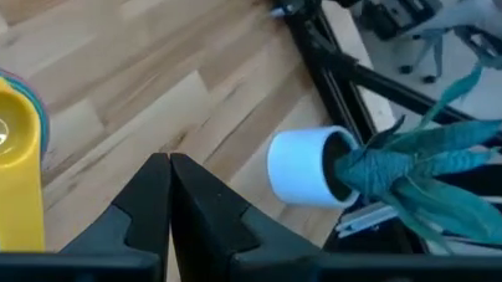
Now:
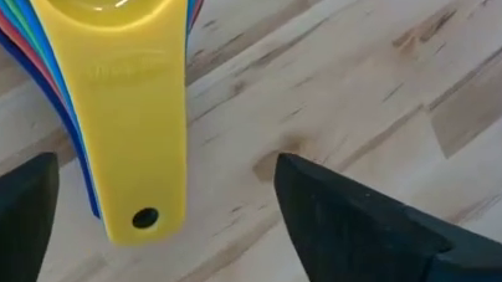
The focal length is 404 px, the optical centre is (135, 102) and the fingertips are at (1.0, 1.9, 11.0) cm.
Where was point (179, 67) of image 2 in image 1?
[37, 181]
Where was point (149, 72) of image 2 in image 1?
[24, 185]
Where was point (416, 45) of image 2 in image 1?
[170, 151]
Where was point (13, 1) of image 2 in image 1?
out of view
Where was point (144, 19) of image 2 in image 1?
[19, 160]
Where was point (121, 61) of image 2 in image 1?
[9, 181]
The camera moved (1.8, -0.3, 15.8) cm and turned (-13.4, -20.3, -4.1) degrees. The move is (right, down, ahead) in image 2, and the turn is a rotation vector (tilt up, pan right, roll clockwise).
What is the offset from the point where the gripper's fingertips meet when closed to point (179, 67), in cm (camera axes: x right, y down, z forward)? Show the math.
In image 1: (37, 181)
Lens distortion: small, but the point shifts too little to triangulate reliably
Depth ≈ 12.9 cm
Right of the camera = (x - centre x) · depth / focal length = (179 - 135) · 12.9 / 404 = 1.4 cm
Down from the camera = (y - centre y) · depth / focal length = (67 - 102) · 12.9 / 404 = -1.1 cm
Offset = (right, down, depth) - fingertips = (1.4, -1.1, 12.9) - (1.0, 1.9, 11.0) = (0.4, -3.0, 1.9) cm
Would the fingertips close on that exact spot? no
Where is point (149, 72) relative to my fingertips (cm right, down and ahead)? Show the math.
In image 1: (24, 185)
Lens distortion: small, but the point shifts too little to triangulate reliably
Depth ≈ 12.5 cm
Right of the camera = (x - centre x) · depth / focal length = (149 - 135) · 12.5 / 404 = 0.4 cm
Down from the camera = (y - centre y) · depth / focal length = (72 - 102) · 12.5 / 404 = -0.9 cm
Offset = (right, down, depth) - fingertips = (0.4, -0.9, 12.5) - (1.0, 1.9, 11.0) = (-0.6, -2.8, 1.5) cm
Would the fingertips close on that exact spot? no
